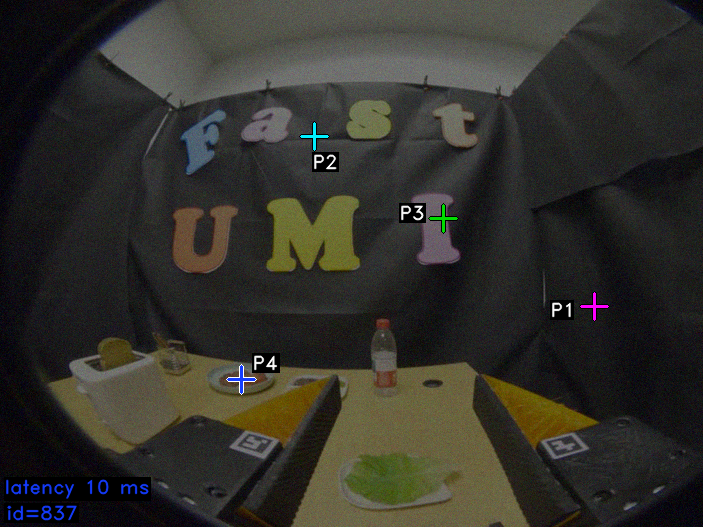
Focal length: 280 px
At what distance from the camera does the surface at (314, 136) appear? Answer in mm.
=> About 1064 mm.
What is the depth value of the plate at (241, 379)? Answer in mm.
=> About 669 mm.
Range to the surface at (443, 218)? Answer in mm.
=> About 993 mm.
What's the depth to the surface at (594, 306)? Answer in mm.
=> About 582 mm.
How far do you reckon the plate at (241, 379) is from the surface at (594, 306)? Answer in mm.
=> About 1079 mm.
